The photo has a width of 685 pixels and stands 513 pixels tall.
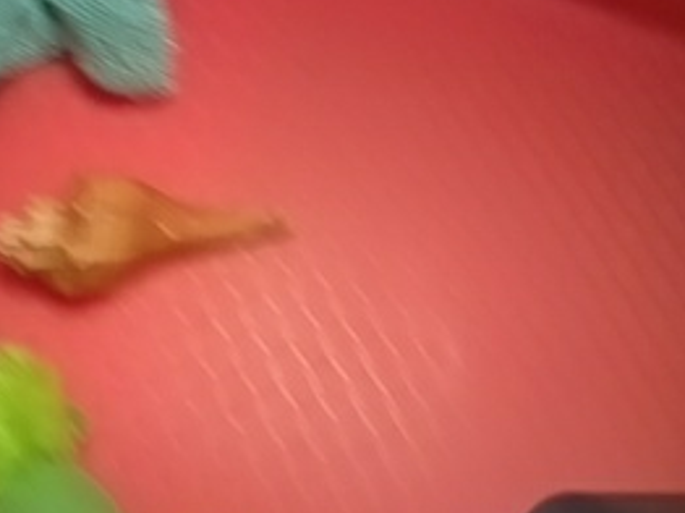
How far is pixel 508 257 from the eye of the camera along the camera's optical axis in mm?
273

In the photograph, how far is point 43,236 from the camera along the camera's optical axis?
21.6cm

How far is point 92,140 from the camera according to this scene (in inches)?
9.87

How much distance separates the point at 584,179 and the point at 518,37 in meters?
0.051

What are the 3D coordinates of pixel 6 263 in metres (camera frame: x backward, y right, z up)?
(-0.219, -0.088, -0.002)

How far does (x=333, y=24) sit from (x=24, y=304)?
131mm

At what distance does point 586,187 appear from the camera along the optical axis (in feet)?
0.939

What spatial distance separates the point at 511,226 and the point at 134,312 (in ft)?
0.384

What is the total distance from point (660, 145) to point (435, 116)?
7.4 centimetres

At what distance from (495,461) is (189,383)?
8.9 cm

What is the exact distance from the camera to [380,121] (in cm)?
27.5

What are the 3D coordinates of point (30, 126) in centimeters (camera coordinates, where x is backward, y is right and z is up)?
(-24.7, -9.2, 3.9)

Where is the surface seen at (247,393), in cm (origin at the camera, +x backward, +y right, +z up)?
(-24.3, -2.6, -3.9)

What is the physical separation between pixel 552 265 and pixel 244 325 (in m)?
0.096

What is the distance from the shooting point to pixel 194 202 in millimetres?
254

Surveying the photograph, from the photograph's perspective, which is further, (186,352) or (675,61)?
(675,61)

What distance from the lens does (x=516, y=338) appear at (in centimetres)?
26.7

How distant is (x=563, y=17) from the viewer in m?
0.301

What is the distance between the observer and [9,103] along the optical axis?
24.7cm
